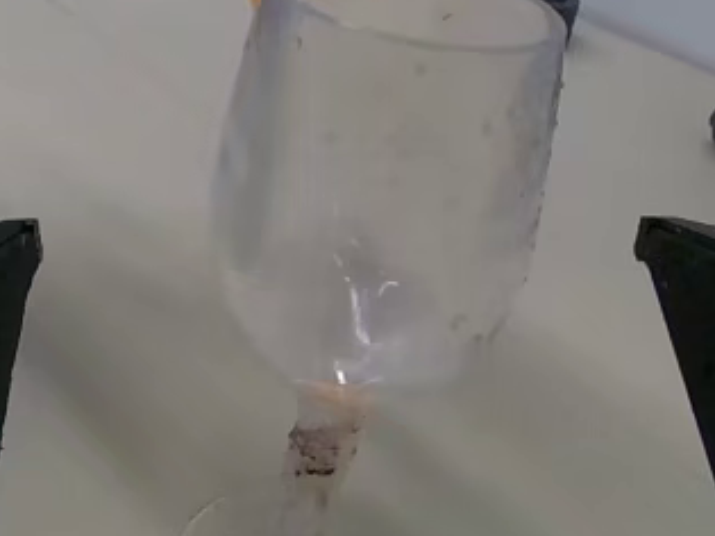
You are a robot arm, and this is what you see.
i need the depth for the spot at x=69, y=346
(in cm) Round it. Estimated at 33 centimeters.
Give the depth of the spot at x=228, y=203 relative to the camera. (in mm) The depth is 185 millimeters.
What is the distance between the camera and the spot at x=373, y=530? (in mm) I'd estimate 291 millimeters.
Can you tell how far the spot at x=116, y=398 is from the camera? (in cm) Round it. Depth: 31 centimeters.
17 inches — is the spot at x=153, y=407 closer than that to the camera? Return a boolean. true
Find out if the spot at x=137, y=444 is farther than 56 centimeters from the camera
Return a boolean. false
